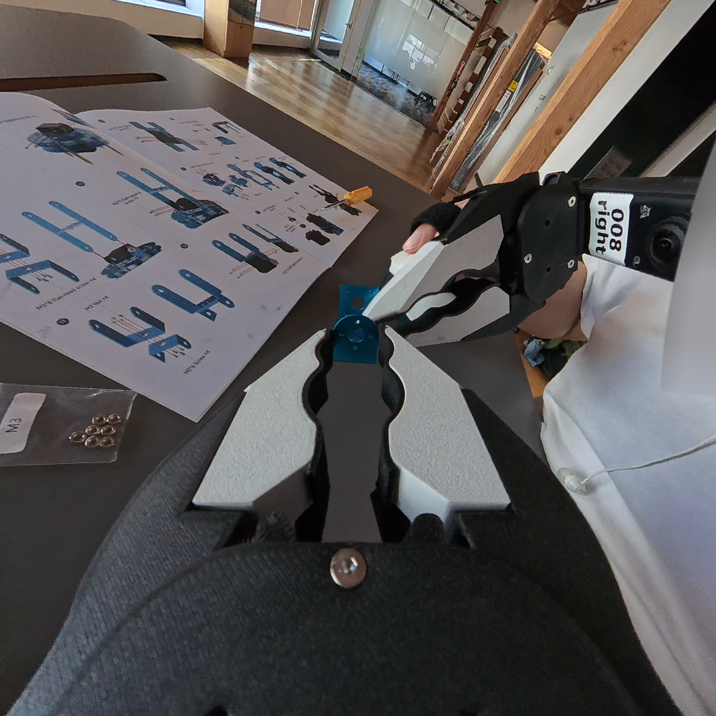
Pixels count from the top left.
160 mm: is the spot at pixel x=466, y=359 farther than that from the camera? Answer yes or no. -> yes
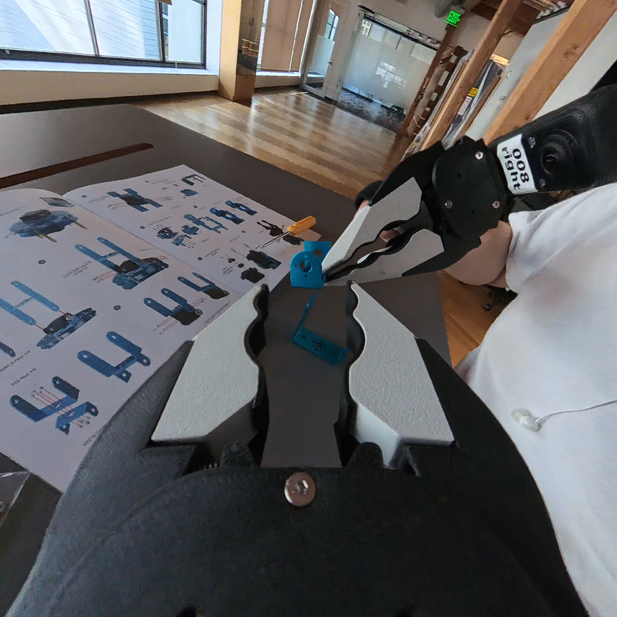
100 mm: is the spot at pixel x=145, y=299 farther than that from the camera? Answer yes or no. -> yes
